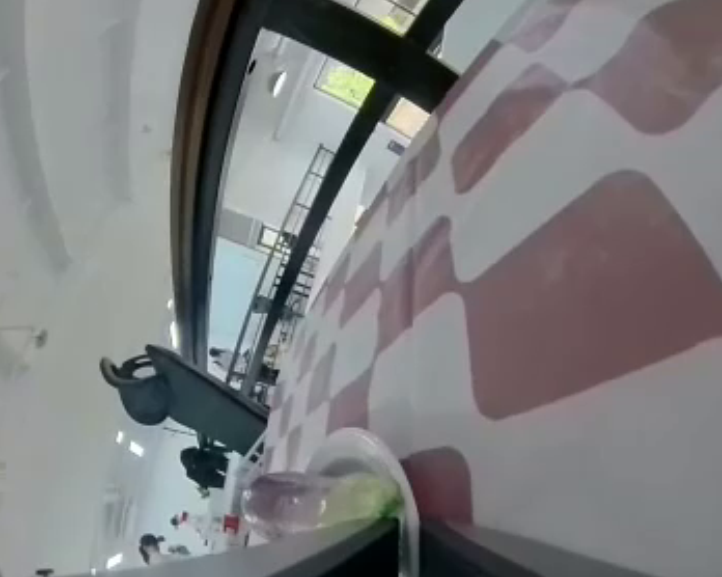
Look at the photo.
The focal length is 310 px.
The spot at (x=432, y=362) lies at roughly 14 cm from the camera.
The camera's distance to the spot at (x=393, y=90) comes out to 38 cm.
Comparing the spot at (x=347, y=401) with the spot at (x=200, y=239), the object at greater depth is the spot at (x=200, y=239).
